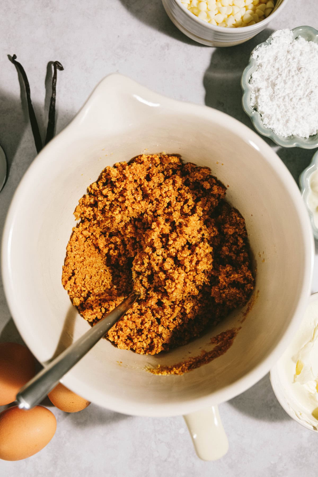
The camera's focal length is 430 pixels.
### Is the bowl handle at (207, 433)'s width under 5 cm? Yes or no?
Yes.

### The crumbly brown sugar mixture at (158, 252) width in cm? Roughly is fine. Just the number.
18

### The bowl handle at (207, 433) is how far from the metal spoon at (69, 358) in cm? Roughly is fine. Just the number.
13

